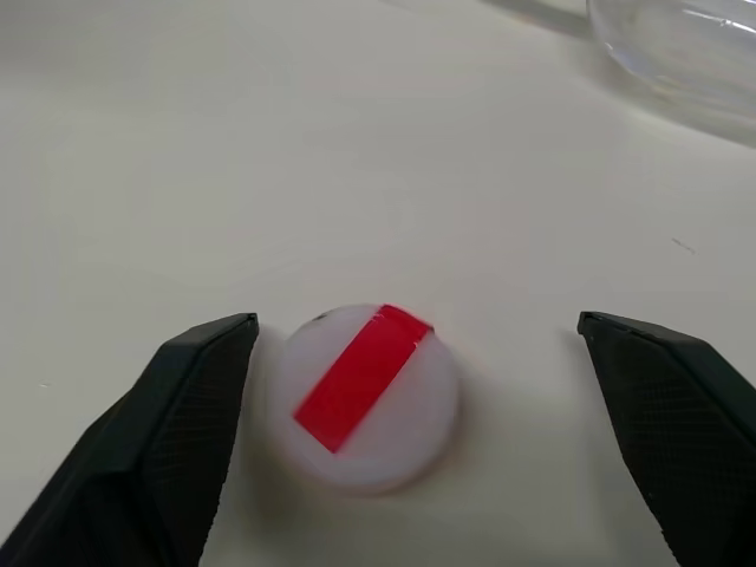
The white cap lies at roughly 8.3 centimetres from the camera.
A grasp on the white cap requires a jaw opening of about 3.5 centimetres.
